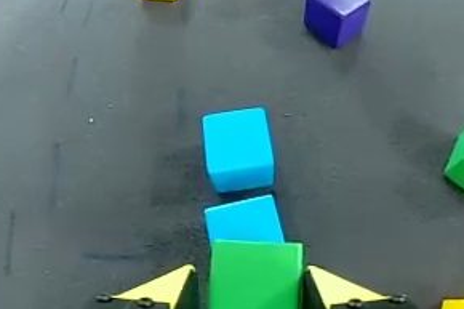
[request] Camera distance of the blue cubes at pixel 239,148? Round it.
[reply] 15 centimetres.
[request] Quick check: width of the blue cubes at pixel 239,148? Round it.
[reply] 3 centimetres.
